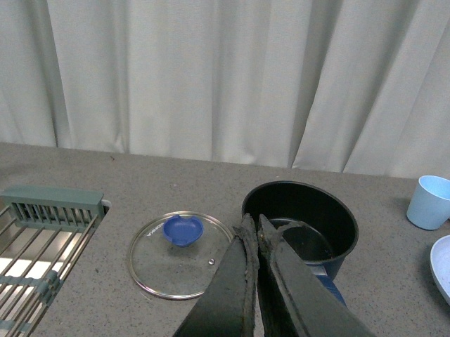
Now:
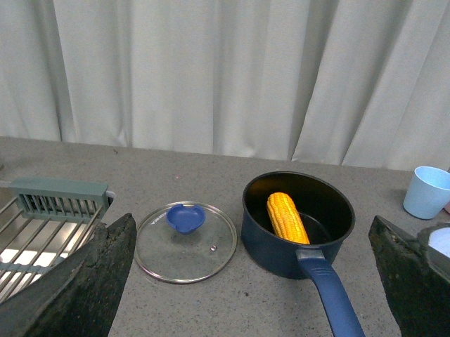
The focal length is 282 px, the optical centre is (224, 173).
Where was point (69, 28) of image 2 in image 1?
[64, 32]
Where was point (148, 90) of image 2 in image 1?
[145, 96]
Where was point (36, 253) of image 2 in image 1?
[30, 262]
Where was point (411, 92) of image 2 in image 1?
[415, 99]
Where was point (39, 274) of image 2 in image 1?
[31, 288]
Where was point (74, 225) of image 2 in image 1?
[69, 233]
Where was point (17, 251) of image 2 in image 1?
[10, 260]
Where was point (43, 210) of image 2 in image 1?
[36, 218]
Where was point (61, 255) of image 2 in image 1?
[54, 267]
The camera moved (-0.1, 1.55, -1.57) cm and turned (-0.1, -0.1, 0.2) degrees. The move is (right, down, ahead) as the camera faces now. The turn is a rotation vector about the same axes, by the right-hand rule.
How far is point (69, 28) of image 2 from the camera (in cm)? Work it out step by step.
In image 1: (64, 32)
Lens distortion: small
Corrected for the turn = (64, 32) rotated by (0.1, 0.1, -0.2) degrees = (64, 32)
Parallax in x = 64 − 69 = -5 px, too small to triangulate
Depth by eye ≈ 56.4 cm
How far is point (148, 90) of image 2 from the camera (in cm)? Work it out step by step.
In image 1: (145, 96)
Lens distortion: small
Corrected for the turn = (145, 96) rotated by (0.1, 0.1, -0.2) degrees = (145, 96)
Parallax in y = 96 − 90 = 6 px, too small to triangulate
Depth by eye ≈ 63.5 cm
